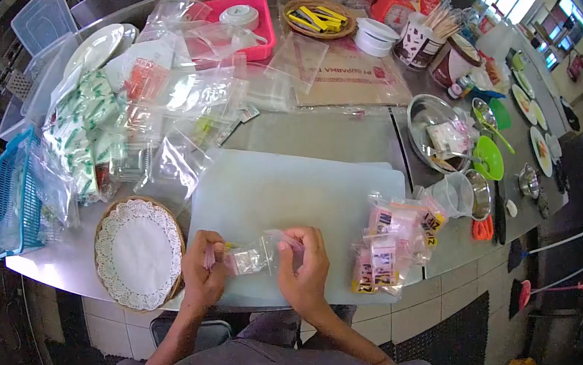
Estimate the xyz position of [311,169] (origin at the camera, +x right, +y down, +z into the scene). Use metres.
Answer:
(0.031, -0.019, 0.352)

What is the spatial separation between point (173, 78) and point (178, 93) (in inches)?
1.76

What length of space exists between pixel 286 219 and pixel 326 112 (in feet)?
0.735

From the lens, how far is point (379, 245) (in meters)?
0.298

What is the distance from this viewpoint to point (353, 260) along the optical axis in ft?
1.072

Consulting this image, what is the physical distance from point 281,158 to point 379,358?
1.200ft

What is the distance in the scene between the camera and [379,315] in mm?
1092

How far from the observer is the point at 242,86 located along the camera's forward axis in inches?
16.10

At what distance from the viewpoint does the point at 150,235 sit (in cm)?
34.0

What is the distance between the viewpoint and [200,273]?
0.260 meters

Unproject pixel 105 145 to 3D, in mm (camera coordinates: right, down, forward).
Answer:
(-357, -73, 337)

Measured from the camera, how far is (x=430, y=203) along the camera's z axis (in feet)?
1.129

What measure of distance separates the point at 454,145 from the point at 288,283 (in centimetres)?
43.4

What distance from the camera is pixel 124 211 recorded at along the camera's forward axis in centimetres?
34.4

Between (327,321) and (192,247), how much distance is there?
0.690 ft

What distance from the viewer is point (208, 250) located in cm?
27.5

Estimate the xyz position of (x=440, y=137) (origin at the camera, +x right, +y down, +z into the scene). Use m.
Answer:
(0.324, -0.097, 0.422)
